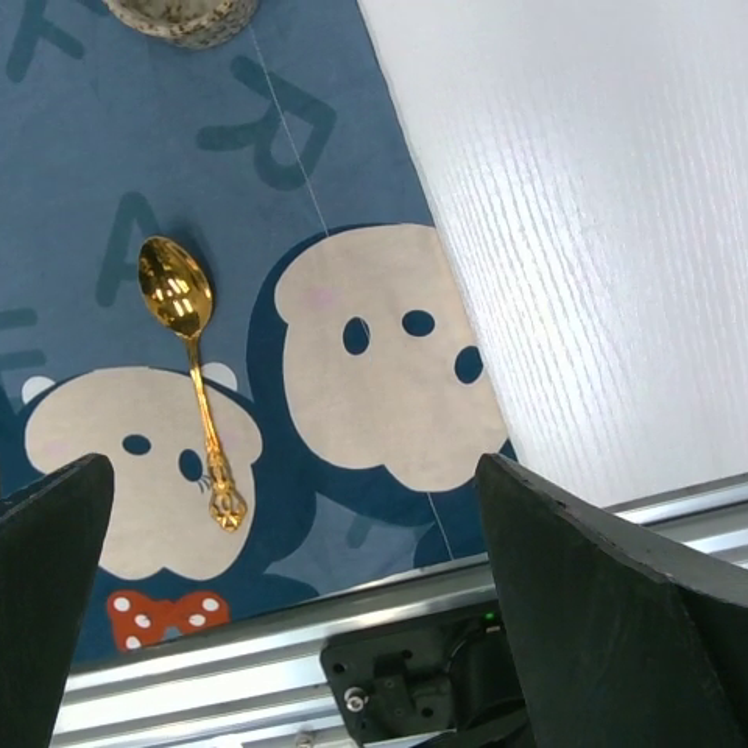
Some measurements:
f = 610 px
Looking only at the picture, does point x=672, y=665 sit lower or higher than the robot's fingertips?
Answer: lower
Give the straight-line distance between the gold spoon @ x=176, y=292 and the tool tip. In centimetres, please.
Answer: approximately 16.9 centimetres
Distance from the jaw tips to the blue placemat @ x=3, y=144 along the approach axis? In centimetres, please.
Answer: approximately 20.5 centimetres
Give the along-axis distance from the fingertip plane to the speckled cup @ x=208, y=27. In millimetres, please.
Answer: approximately 188 millimetres
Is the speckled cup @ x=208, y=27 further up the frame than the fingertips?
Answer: yes
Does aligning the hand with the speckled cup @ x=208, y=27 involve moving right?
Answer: no
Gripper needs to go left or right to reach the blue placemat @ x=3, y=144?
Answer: left
